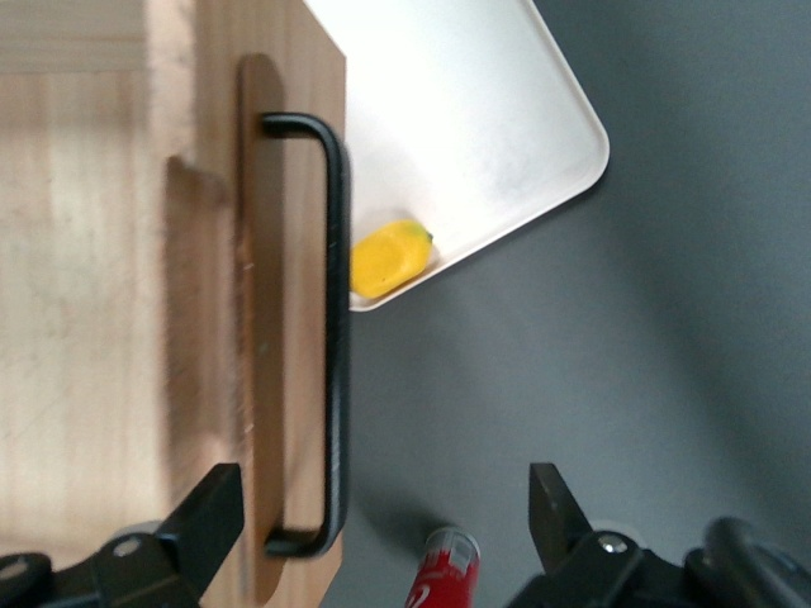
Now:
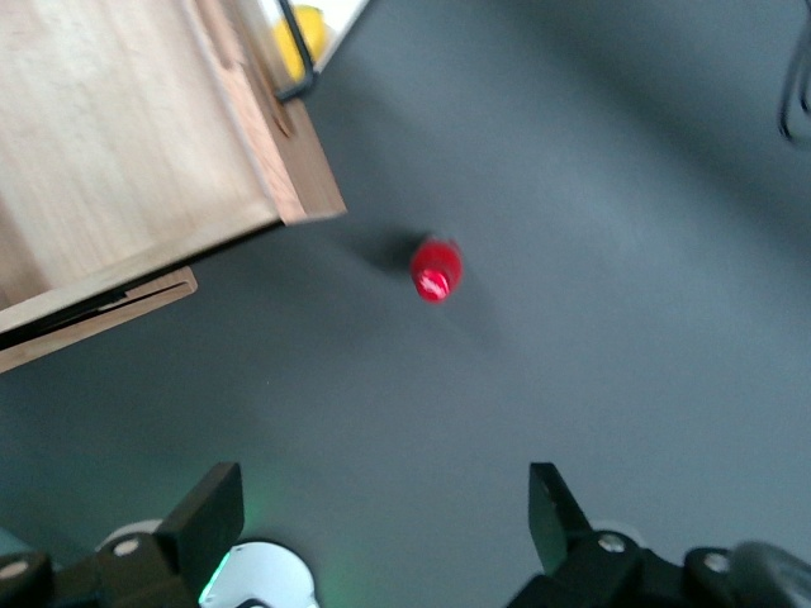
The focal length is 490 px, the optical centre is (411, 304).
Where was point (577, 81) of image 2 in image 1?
[711, 441]
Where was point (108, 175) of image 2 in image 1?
[48, 420]
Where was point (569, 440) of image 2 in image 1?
out of view
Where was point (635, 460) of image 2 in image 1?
out of view
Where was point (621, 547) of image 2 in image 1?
on the gripper
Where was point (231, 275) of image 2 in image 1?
hidden
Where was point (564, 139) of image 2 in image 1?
[665, 499]
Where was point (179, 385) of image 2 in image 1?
hidden
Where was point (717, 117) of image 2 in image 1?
out of view
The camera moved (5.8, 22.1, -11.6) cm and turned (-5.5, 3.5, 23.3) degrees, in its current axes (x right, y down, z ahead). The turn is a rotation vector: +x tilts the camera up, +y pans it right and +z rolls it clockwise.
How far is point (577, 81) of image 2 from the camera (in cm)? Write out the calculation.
In image 1: (711, 441)
Lens distortion: small
With the camera's turn undone = (711, 441) rotated by (5.5, -3.5, -23.3) degrees = (688, 272)
Shift in y = 272 − 81 = 191 px
Pixels from centre = 272 − 304 = -32 px
Depth = (focal length × move down − pixels from centre × move ahead) ÷ shift = (490 × 22.1 − (-32) × (-11.6)) ÷ 191 = (10829 − 371.2) ÷ 191 = 10457.8 ÷ 191 = 54.8 cm
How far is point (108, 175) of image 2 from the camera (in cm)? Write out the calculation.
In image 1: (48, 420)
Lens distortion: small
With the camera's turn undone = (48, 420) rotated by (5.5, -3.5, -23.3) degrees = (82, 517)
Shift in y = 517 − 175 = 342 px
Pixels from centre = 517 − 304 = 213 px
Depth = (focal length × move down − pixels from centre × move ahead) ÷ shift = (490 × 22.1 − 213 × (-11.6)) ÷ 342 = (10829 − (-2470.8)) ÷ 342 = 13299.8 ÷ 342 = 38.9 cm
